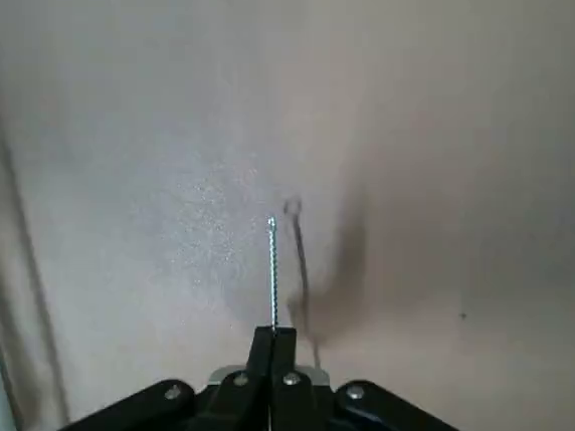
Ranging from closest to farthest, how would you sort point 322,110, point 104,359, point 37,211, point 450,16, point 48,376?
point 450,16, point 322,110, point 37,211, point 104,359, point 48,376

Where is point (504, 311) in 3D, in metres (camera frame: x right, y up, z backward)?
(0.077, -0.034, -0.135)

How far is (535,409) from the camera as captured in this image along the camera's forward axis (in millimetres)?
144

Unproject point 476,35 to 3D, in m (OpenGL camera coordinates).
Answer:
(0.056, 0.053, -0.112)

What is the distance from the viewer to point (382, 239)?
142 millimetres

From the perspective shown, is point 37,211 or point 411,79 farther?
point 37,211

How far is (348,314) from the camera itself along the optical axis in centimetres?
15.6

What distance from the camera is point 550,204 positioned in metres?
0.120

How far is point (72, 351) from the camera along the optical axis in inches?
8.74

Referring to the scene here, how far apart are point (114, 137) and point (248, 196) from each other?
0.065m

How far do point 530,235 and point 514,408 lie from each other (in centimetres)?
7.1

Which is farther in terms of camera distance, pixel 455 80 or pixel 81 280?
pixel 81 280

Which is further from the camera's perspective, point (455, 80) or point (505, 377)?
point (505, 377)

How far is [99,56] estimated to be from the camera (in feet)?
0.510

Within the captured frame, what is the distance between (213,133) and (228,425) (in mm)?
103

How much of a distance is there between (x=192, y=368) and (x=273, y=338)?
7.5cm

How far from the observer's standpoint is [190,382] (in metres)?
0.199

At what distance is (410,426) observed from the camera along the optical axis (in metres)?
0.089

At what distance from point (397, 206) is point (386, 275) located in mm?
28

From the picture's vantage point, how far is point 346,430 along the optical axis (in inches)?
3.94

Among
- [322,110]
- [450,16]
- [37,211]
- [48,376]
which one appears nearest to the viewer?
[450,16]

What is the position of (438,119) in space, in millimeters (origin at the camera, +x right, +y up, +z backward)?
(48, 31, -122)

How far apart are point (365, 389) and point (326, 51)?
103 millimetres
